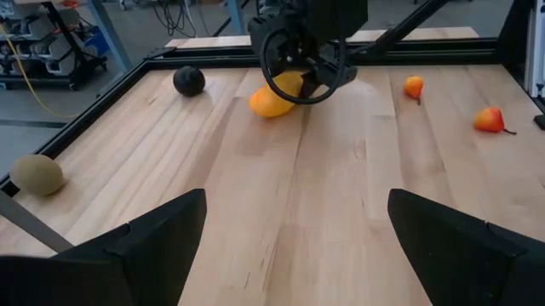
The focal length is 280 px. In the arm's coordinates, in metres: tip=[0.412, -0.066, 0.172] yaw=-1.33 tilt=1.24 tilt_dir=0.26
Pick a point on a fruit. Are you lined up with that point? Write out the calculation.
Fruit: pixel (489, 122)
Spot straight below the gripper: below the picture
Error right in the picture: about 0.264 m
Error up in the picture: about 0.237 m
Picture right, in the arm's axes = (cos(yaw), sin(yaw)) = (cos(-1.33), sin(-1.33)) = (0.238, -0.971)
Picture up, in the arm's axes = (-sin(yaw), cos(yaw)) = (0.971, 0.238)
Move = error right * picture right + error up * picture up = 0.264 * (0.238, -0.971) + 0.237 * (0.971, 0.238) = (0.293, -0.200) m
Target = tip + move = (0.412, -0.066) + (0.293, -0.200) = (0.705, -0.266) m
Distance to move = sqrt(0.293^2 + (-0.200)^2) = 0.355 m
Lined up (within 0.02 m)? 0.355 >= 0.02, so no
